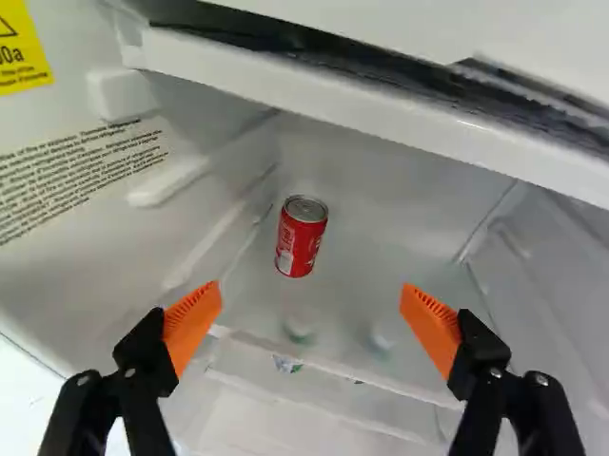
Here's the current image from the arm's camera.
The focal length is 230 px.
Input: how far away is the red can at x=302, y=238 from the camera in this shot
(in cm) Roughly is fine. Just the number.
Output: 27
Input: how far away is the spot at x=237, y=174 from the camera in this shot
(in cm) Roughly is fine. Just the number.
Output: 26
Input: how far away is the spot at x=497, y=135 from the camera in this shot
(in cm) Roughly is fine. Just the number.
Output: 9
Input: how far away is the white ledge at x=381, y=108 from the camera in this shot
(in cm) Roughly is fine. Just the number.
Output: 9
